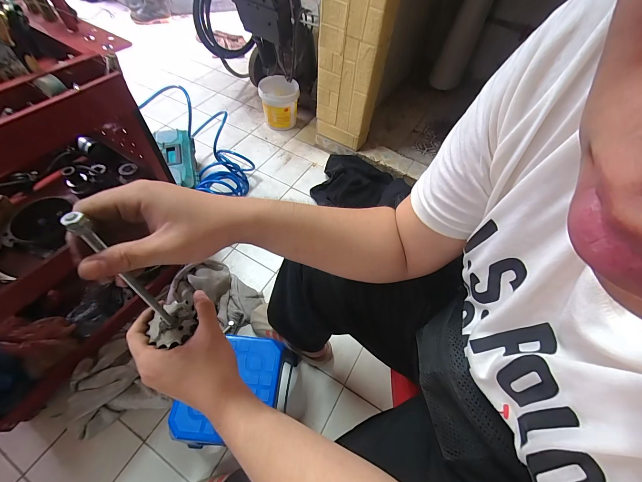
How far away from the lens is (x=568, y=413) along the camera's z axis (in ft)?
0.60

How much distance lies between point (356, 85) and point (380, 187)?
0.43 m

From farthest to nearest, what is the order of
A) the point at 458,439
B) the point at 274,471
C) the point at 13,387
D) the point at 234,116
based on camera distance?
the point at 234,116
the point at 13,387
the point at 458,439
the point at 274,471

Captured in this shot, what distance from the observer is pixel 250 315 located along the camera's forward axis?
36.59 inches

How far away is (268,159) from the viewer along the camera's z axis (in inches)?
56.94

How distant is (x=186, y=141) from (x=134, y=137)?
1.905ft

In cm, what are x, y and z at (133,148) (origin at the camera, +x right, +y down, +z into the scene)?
(-50.3, -24.7, 74.6)

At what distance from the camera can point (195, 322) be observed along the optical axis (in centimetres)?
31.8

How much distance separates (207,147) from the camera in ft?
4.87

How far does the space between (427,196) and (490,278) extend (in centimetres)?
10.5

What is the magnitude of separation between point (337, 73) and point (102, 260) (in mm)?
1234

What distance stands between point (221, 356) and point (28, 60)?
623 mm

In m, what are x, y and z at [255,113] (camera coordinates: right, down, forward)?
(-0.398, -0.775, 1.697)

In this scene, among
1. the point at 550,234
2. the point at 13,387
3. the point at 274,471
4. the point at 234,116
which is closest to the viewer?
the point at 550,234

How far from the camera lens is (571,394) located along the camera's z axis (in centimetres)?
18.3

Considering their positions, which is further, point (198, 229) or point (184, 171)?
point (184, 171)

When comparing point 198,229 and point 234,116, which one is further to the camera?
point 234,116

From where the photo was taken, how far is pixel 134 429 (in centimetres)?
78.9

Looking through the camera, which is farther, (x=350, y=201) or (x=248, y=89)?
(x=248, y=89)

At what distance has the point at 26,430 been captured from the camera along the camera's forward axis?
2.566ft

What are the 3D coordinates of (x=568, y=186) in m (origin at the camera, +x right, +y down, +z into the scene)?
(0.171, -0.037, 0.193)

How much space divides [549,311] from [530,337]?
0.03 m

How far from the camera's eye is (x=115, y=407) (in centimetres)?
79.0
